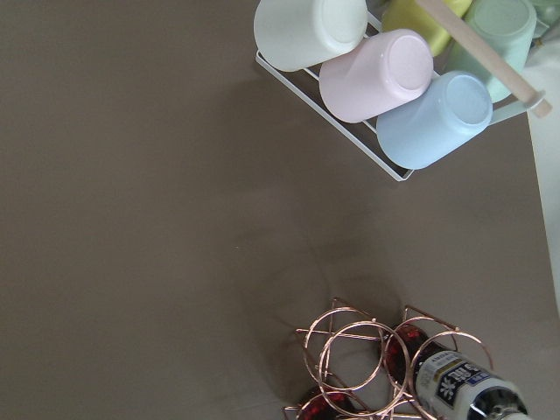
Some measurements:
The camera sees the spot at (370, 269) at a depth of 19 in.
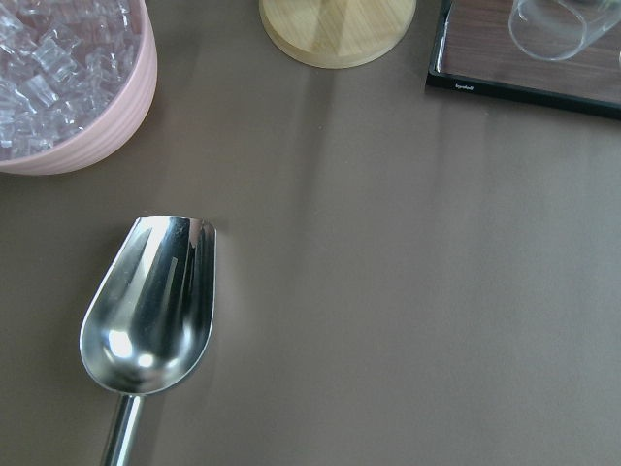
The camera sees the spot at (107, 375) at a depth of 12 in.
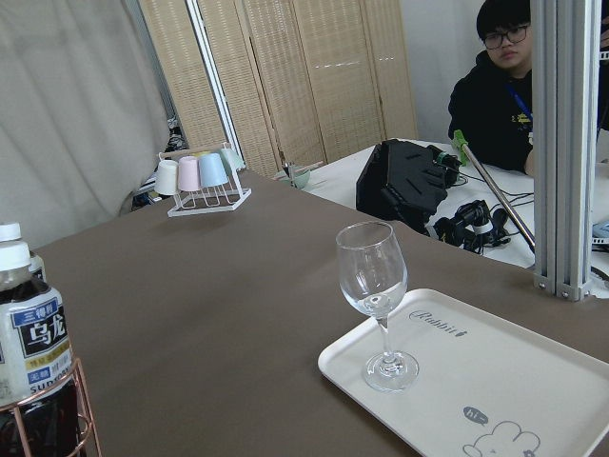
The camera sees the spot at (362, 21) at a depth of 92 in.
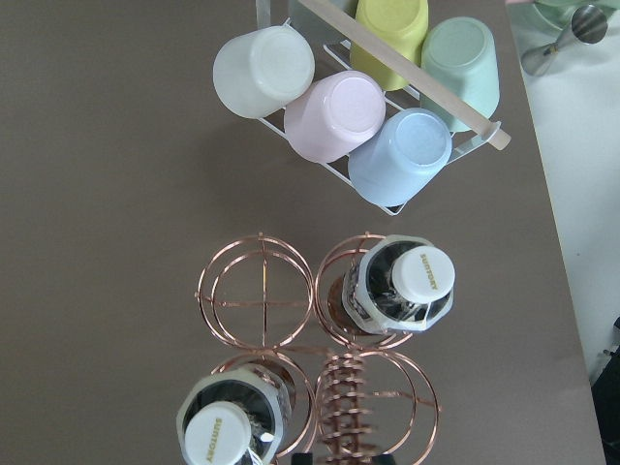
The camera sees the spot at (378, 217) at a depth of 21 in.
